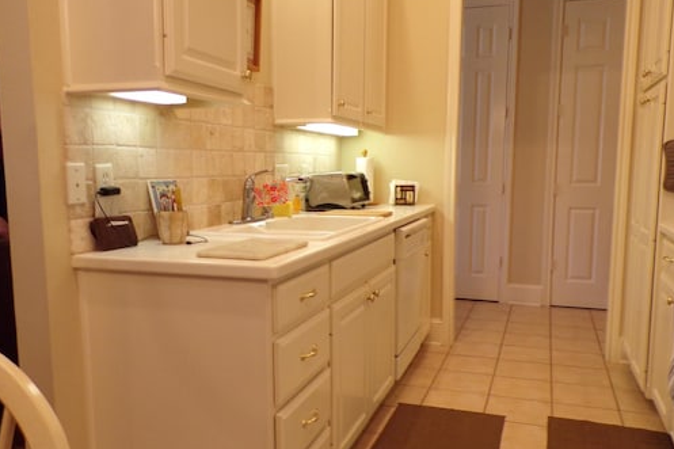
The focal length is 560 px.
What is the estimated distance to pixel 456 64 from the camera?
11.3 feet

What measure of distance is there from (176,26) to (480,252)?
365cm

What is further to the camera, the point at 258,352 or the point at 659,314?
the point at 659,314

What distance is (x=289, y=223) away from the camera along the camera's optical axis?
261 cm

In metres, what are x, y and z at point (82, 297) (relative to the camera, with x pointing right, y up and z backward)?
(-0.76, -0.22, -1.67)

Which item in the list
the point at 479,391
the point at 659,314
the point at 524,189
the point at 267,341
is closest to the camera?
the point at 267,341

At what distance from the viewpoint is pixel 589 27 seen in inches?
171

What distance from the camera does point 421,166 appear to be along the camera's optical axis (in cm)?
358

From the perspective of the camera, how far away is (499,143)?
4618mm

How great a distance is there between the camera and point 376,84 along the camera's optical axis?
11.1ft

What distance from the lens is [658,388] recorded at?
2.38 metres

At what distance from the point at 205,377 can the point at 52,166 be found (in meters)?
0.73

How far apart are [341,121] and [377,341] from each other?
1.15 metres

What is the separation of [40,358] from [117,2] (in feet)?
3.39

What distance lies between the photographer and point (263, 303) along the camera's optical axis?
1481mm

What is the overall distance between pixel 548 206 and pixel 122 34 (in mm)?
3792

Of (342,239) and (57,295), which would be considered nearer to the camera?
(57,295)

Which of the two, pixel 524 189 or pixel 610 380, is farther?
pixel 524 189

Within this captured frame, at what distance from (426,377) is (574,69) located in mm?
2801

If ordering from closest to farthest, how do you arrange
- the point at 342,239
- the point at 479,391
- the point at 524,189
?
the point at 342,239
the point at 479,391
the point at 524,189

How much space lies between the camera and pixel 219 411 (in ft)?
5.10

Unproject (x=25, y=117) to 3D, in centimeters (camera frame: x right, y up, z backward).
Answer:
(-84, 29, -152)

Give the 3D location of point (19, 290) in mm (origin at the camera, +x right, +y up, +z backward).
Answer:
(-901, -189, -1601)
